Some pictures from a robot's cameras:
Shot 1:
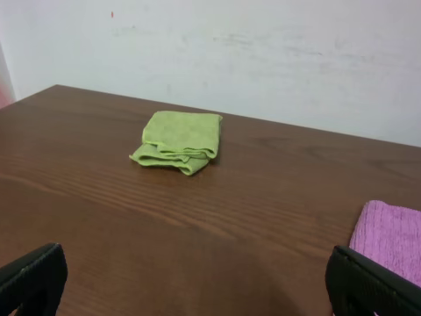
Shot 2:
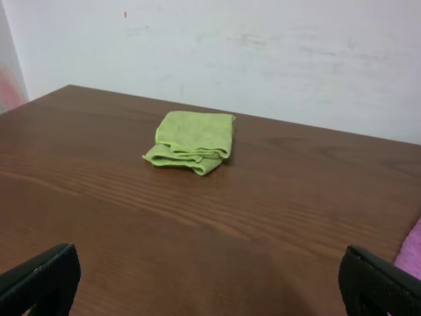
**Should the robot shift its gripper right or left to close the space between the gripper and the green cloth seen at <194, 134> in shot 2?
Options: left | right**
left

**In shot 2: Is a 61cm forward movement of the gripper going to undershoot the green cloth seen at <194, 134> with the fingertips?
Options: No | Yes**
No

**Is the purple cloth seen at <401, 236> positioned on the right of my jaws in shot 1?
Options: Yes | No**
Yes

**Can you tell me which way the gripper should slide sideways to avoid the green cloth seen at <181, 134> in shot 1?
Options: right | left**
right

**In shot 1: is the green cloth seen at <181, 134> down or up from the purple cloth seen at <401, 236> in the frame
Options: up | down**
up

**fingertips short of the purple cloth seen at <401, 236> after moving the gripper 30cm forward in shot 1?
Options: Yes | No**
No

